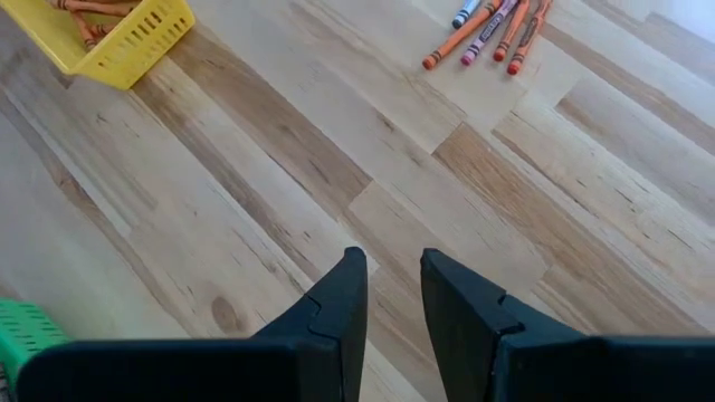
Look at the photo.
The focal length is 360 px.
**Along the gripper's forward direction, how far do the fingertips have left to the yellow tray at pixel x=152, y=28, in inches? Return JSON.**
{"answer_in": 9.0}

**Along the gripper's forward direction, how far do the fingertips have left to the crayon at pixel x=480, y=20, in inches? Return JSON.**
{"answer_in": 9.1}

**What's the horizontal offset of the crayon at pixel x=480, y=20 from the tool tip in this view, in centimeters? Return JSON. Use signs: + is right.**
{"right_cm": 8.3}

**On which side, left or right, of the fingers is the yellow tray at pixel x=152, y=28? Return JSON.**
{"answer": "left"}

